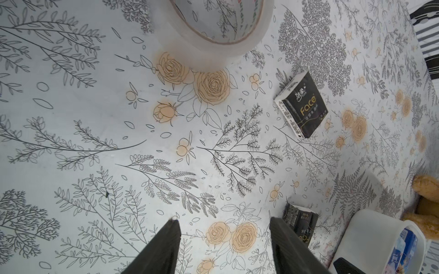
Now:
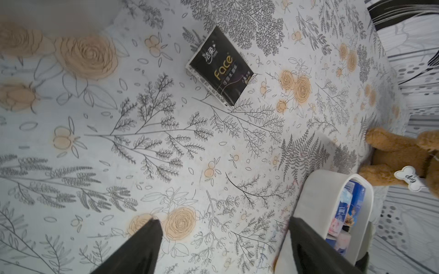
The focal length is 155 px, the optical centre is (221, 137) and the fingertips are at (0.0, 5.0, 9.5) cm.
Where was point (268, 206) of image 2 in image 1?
[315, 237]
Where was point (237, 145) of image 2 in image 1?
[299, 173]
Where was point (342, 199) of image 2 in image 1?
[396, 246]
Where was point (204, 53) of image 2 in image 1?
[297, 92]
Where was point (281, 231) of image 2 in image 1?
[323, 265]
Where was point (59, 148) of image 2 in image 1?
[179, 155]
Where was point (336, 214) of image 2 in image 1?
[390, 260]
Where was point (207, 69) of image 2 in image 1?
[296, 106]
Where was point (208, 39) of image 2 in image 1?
[301, 82]
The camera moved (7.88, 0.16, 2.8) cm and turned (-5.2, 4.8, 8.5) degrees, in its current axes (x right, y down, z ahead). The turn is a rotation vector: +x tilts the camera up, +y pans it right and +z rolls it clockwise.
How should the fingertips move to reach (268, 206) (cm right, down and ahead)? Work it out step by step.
In image 1: (315, 237)
Lens distortion: small
Corrected for the turn = (315, 237) rotated by (5.2, -4.8, -8.5) degrees = (306, 202)
Disparity in x = 306 − 268 = 38 px
Pixels from centre = 306 − 221 = 85 px
Depth = (focal length × move right − pixels from centre × move ahead) ÷ disparity = (155 × 7.88 − 85 × 2.8) ÷ 38 = (1221.4 − 238) ÷ 38 = 983.4 ÷ 38 = 25.9 cm
Right of the camera ≈ 7.8 cm
Down from the camera ≈ 10.8 cm
From the fingertips = (right, down, depth) − fingertips = (7.8, 10.8, 25.9) − (0.0, 5.0, 9.5) = (7.8, 5.8, 16.4) cm
Between the fingers? no
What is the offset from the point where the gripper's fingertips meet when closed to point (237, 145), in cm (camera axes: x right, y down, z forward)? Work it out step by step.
In image 1: (299, 173)
Lens distortion: small
Corrected for the turn = (299, 173) rotated by (5.2, -4.8, -8.5) degrees = (286, 147)
Disparity in x = 286 − 237 = 49 px
Pixels from centre = 286 − 221 = 65 px
Depth = (focal length × move right − pixels from centre × move ahead) ÷ disparity = (155 × 7.88 − 65 × 2.8) ÷ 49 = (1221.4 − 182) ÷ 49 = 1039.4 ÷ 49 = 21.2 cm
Right of the camera = (x − centre x) × depth ÷ focal length = (237 − 221) × 21.2 ÷ 155 = 2.2 cm
Down from the camera = (y − centre y) × depth ÷ focal length = (145 − 137) × 21.2 ÷ 155 = 1.1 cm
From the fingertips = (right, down, depth) − fingertips = (2.2, 1.1, 21.2) − (0.0, 5.0, 9.5) = (2.2, -3.9, 11.7) cm
Between the fingers? no
